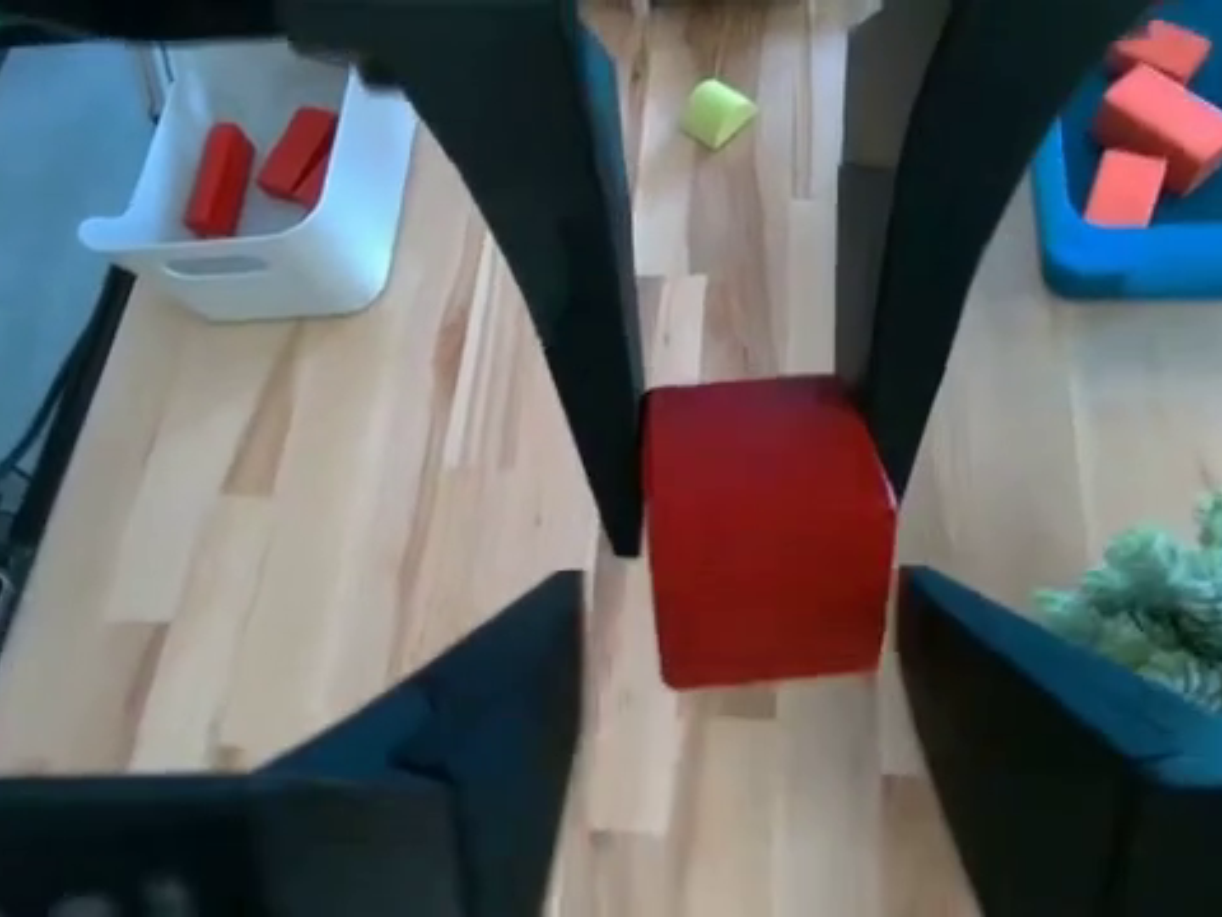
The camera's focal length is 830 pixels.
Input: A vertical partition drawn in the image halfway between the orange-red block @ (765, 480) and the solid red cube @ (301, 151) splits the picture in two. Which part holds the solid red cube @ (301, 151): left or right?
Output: left
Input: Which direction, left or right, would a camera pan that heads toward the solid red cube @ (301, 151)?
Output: left
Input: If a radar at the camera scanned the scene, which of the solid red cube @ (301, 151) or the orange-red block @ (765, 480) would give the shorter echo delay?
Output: the orange-red block
